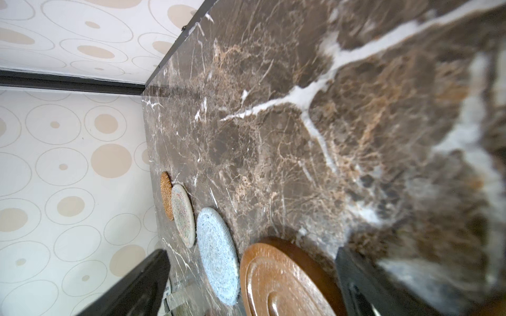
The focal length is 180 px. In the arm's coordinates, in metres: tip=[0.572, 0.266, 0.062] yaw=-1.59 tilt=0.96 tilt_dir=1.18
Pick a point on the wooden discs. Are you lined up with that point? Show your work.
Wooden discs: pixel (282, 282)
Spot straight below the gripper: (299, 230)
Gap right in the picture ≈ -0.004 m
Gap up in the picture ≈ -0.033 m
Picture right, in the arm's axes = (cos(yaw), sin(yaw)) = (cos(-1.59), sin(-1.59)) = (-0.019, -1.000)
Picture up, in the arm's axes = (-sin(yaw), cos(yaw)) = (1.000, -0.019)
Move = gap right * picture right + gap up * picture up = -0.004 * (-0.019, -1.000) + (-0.033) * (1.000, -0.019) = (-0.033, 0.005) m
New position = tip + move = (0.572, 0.266) + (-0.033, 0.005) = (0.539, 0.271) m
Distance to move = sqrt((-0.033)^2 + 0.005^2) = 0.033 m
Lined up (within 0.02 m)? 0.033 >= 0.02, so no
